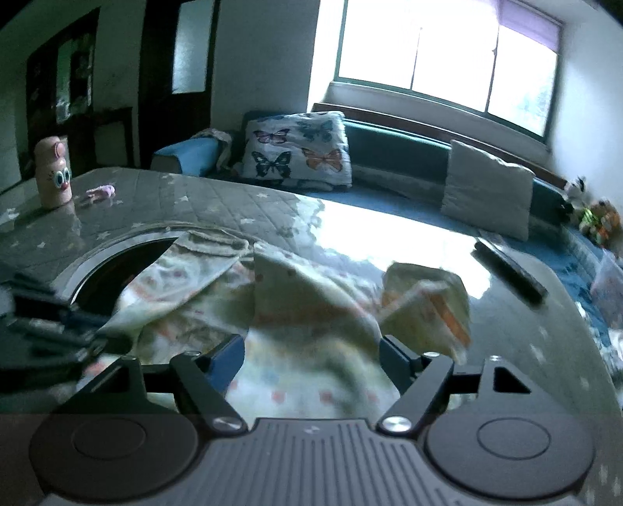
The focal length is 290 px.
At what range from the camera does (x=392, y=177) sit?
66.54 inches

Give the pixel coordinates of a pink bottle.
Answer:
(53, 175)

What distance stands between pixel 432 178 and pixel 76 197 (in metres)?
1.754

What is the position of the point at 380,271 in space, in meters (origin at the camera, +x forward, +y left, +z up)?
(0.369, -0.088, -0.003)

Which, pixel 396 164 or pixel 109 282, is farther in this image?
pixel 396 164

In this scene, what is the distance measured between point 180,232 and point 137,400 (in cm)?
38.3

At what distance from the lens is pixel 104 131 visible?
206.8cm

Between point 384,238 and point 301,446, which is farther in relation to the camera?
point 384,238

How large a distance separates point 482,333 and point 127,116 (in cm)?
295.1

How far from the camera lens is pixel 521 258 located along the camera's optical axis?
18.14 inches

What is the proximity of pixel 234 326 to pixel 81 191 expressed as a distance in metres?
0.586

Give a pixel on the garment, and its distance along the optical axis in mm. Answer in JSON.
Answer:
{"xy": [312, 311], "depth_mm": 254}

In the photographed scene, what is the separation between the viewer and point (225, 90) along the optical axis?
176.5cm

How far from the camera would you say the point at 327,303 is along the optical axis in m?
0.252

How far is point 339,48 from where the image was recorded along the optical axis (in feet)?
6.523

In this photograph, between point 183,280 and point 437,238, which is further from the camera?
point 437,238

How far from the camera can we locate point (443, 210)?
1.551 m

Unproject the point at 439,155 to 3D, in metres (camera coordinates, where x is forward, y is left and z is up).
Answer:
(1.542, -0.778, 0.695)

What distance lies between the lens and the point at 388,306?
0.263 m
